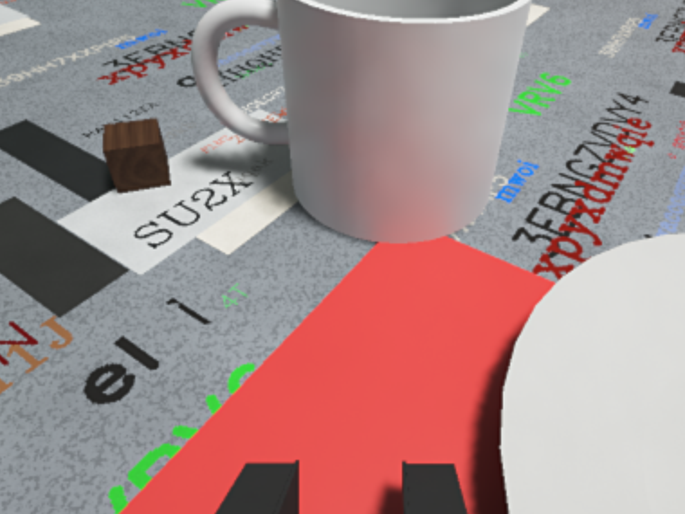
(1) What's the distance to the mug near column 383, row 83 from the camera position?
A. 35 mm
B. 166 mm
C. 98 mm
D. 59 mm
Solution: B
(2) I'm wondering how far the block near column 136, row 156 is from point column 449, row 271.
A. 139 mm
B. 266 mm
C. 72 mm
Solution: A
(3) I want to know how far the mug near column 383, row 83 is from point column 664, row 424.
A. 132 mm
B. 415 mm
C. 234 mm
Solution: A
